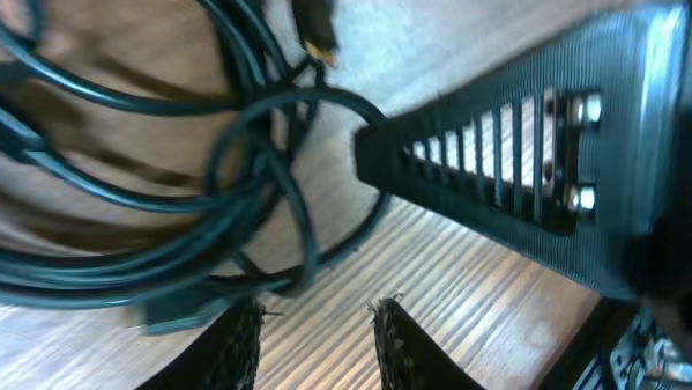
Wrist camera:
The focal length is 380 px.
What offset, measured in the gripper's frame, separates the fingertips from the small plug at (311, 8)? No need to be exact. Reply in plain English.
0 cm left, 7 cm up and 10 cm forward from the fingertips.
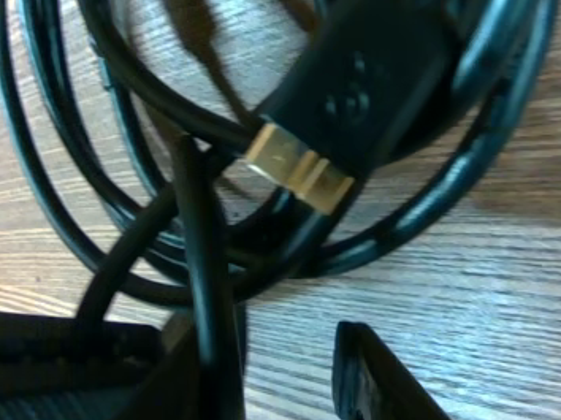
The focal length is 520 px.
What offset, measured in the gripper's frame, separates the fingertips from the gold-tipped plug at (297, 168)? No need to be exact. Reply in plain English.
0 cm right, 3 cm up and 0 cm forward from the fingertips.
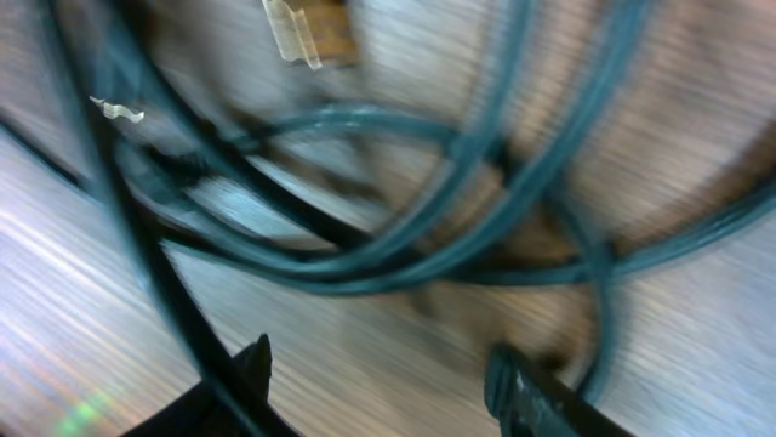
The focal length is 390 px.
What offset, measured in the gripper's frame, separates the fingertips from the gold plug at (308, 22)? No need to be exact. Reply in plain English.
2 cm left, 7 cm up and 2 cm forward from the fingertips.
